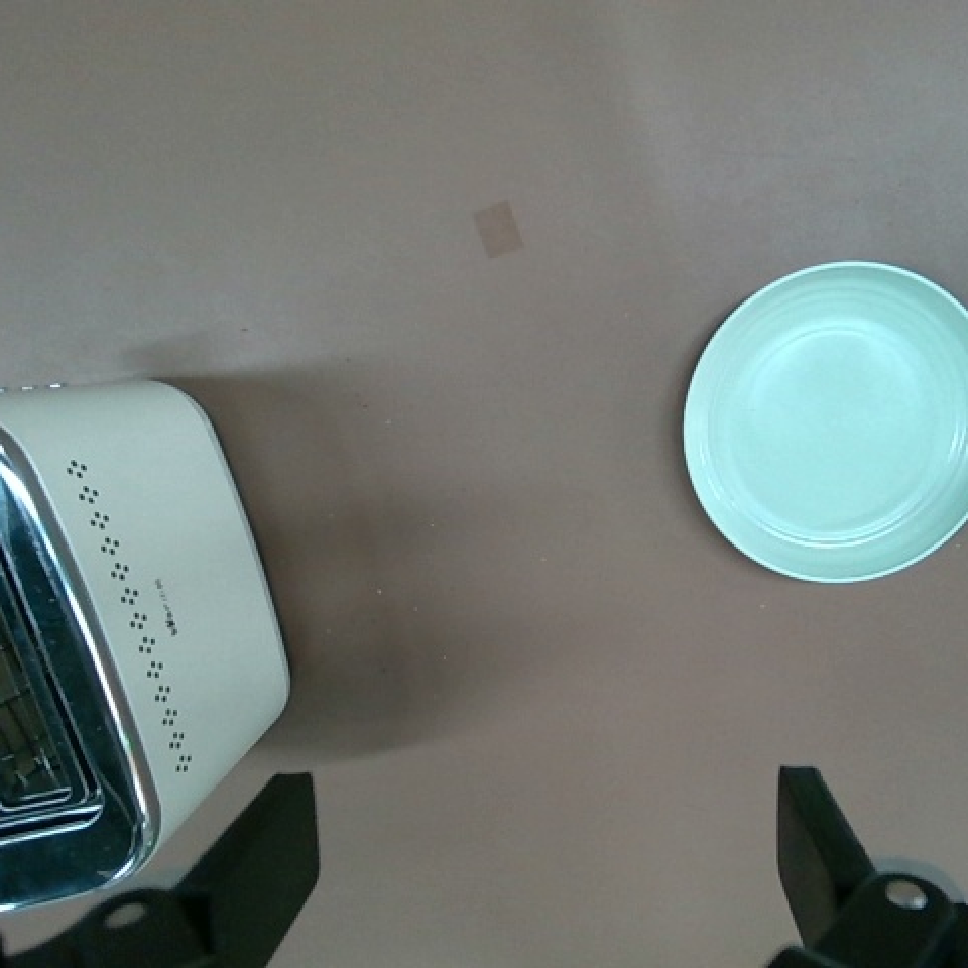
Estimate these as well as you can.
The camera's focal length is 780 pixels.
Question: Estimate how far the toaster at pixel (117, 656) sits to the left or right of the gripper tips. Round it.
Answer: Left 9 inches

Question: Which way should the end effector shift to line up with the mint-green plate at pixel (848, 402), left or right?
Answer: Right

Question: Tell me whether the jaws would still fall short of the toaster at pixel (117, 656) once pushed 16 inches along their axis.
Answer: No

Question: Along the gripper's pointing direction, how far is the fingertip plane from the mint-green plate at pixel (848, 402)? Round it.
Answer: 13 inches

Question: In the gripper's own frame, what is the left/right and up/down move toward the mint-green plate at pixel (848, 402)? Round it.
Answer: Right 7 inches, up 4 inches

